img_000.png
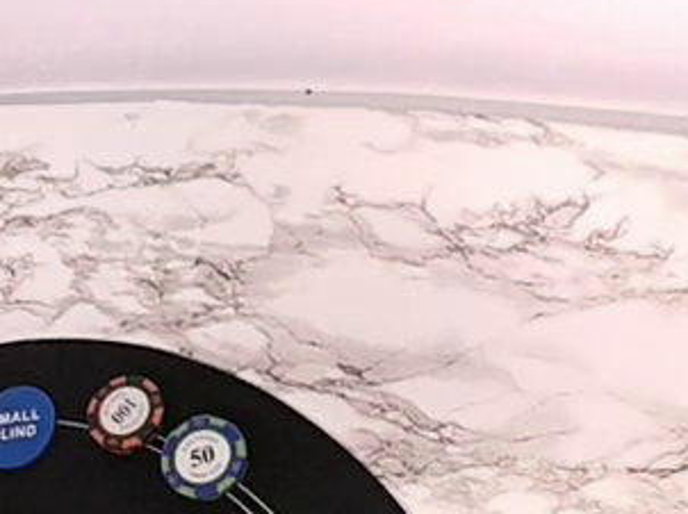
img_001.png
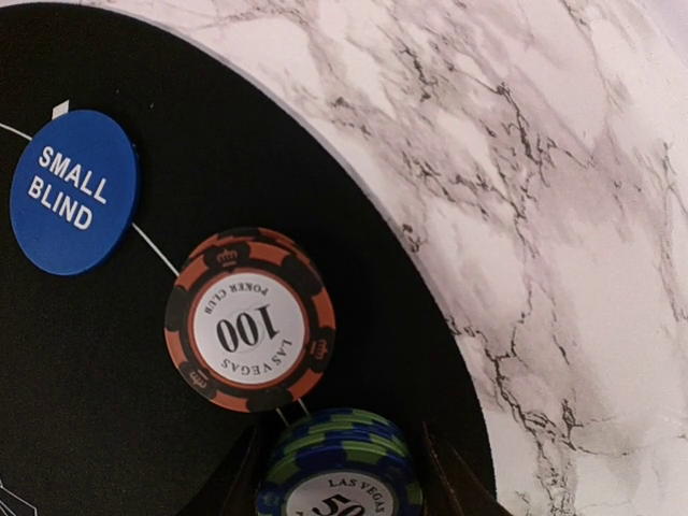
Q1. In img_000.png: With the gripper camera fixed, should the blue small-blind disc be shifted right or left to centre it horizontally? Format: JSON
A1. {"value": "right"}

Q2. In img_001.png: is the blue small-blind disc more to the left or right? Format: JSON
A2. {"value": "left"}

